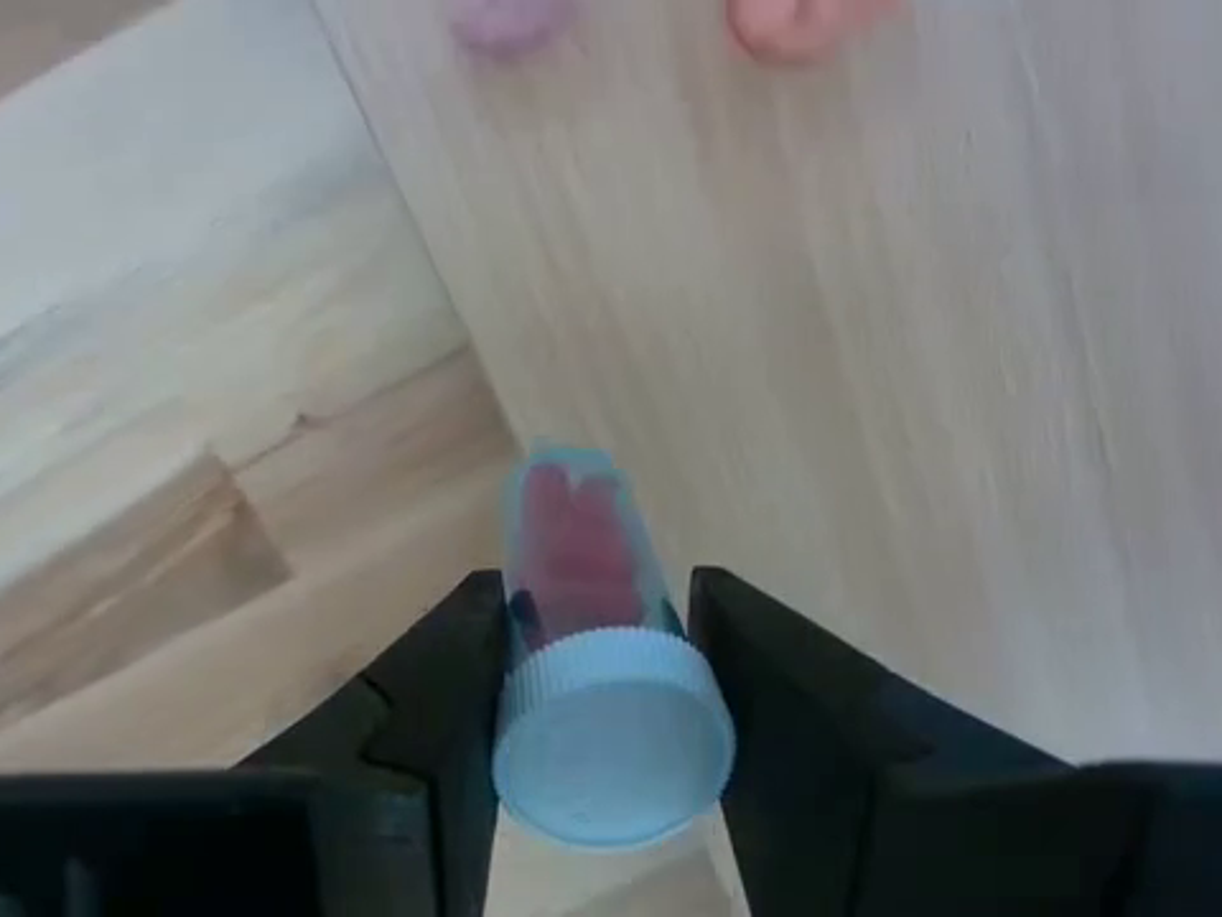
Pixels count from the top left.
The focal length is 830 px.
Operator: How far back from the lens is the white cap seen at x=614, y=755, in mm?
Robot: Estimated at 82 mm.
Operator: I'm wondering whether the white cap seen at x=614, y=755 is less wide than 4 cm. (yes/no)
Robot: Yes.
